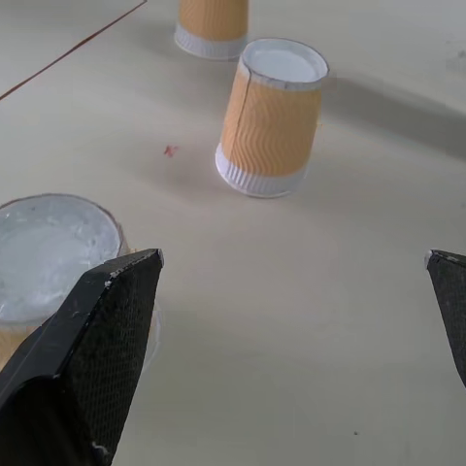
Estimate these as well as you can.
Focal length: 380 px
- Planning a pinch grasp: is the cup near (x=275, y=102) narrower than the 10cm finger gap?
- yes
- How long is the cup near (x=275, y=102) from one end to the other? (Unit: cm)
- I'd put the cup near (x=275, y=102) at 10.3cm.
